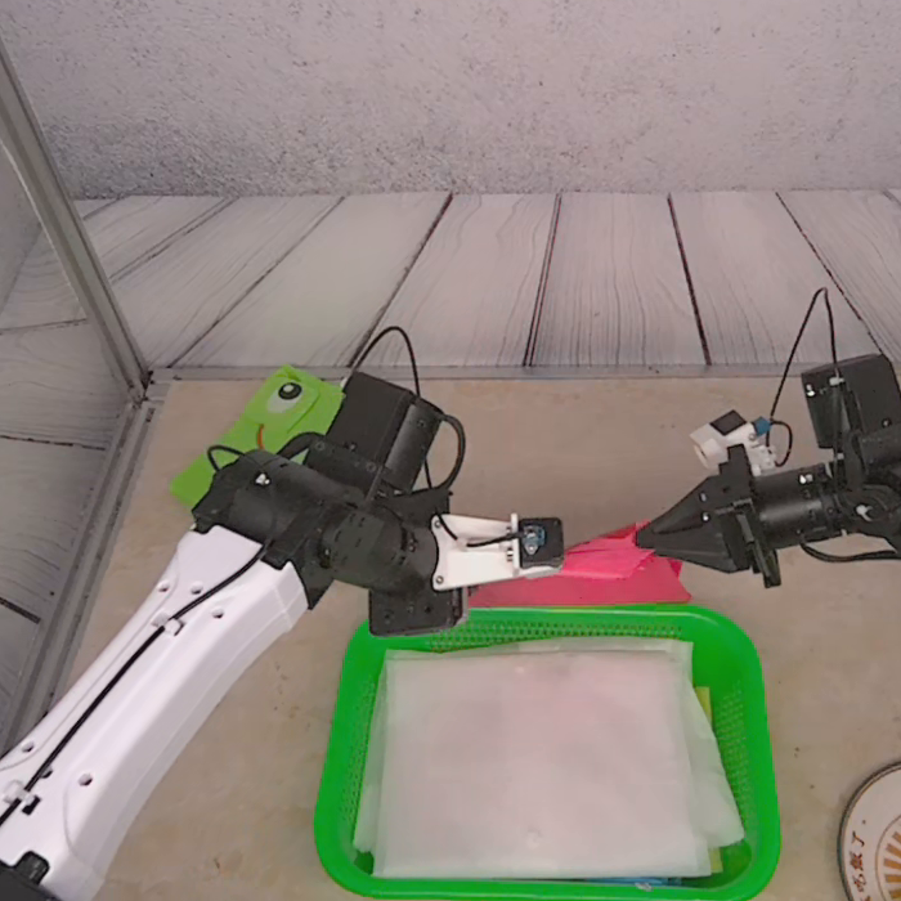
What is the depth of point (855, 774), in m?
0.889
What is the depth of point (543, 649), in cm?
90.2
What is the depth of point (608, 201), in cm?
108.8
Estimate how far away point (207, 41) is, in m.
0.945
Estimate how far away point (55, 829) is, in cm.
41.4
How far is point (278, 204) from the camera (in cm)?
108.9
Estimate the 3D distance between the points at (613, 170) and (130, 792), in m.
0.810
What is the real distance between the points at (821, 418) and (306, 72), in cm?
62.5
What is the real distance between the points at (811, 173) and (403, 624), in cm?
69.2
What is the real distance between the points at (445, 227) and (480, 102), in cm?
16.1
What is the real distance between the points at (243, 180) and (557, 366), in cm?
44.3
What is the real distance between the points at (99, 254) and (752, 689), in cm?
87.2
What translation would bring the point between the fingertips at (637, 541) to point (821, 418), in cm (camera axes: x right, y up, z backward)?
12.6, 9.6, 7.0
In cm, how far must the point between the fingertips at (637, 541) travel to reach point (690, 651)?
17.8
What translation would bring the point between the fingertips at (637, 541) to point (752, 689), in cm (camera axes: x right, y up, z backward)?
11.0, -14.0, -8.9
